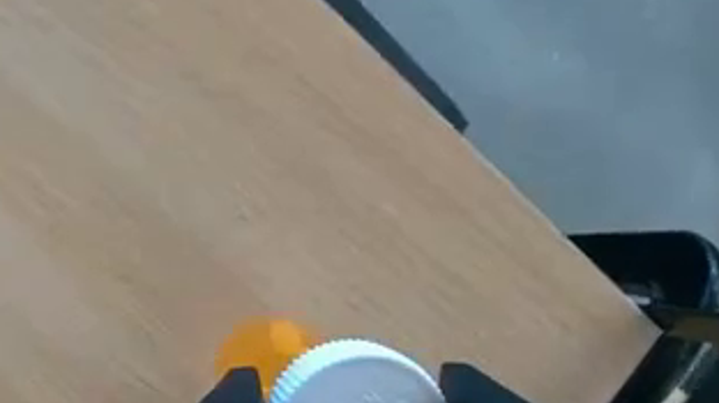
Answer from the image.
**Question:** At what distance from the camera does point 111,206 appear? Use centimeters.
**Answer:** I'd say 15.9 cm.

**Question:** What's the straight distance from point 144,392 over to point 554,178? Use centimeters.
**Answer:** Somewhere around 120.2 cm.

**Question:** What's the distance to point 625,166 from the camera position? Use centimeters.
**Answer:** Point 625,166 sits about 134.0 cm away.

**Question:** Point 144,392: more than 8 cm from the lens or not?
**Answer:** Yes

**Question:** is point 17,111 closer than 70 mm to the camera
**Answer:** No

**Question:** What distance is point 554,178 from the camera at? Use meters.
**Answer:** Around 1.299 m.

